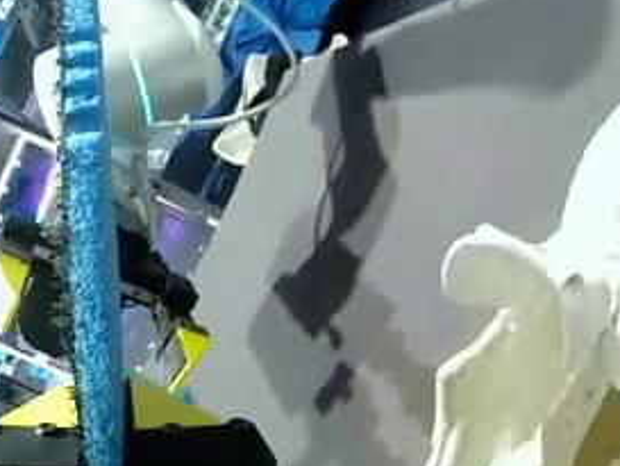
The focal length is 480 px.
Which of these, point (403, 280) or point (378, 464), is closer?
point (378, 464)

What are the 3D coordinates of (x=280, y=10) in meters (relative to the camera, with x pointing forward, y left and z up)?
(2.431, 0.096, 1.193)

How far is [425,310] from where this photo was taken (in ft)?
1.291

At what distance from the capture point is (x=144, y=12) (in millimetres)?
394

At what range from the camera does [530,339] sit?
7.65 inches

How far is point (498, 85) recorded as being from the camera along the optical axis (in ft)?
1.345

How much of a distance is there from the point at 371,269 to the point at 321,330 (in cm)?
8.5

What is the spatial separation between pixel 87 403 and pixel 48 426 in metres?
0.017

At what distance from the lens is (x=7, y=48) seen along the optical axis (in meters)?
2.132

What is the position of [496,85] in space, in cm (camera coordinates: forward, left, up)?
(41.4, -18.4, 12.8)

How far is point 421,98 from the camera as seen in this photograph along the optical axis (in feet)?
1.695

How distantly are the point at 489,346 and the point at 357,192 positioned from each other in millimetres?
378

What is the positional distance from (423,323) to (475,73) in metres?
0.241

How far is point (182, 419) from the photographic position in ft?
0.295

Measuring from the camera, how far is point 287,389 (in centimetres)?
50.4

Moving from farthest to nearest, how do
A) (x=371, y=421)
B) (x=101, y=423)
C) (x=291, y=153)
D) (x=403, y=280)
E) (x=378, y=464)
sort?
(x=291, y=153), (x=403, y=280), (x=371, y=421), (x=378, y=464), (x=101, y=423)

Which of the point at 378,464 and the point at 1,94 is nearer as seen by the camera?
the point at 378,464

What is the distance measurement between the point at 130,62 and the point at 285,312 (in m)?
0.343

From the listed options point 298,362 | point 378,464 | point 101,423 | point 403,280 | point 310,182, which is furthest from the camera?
point 310,182

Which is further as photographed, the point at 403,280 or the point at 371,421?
the point at 403,280

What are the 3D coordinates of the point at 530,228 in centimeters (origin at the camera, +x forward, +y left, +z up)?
(33.3, -16.8, 0.1)

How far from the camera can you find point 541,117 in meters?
0.354

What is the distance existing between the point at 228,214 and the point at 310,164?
28.7 centimetres
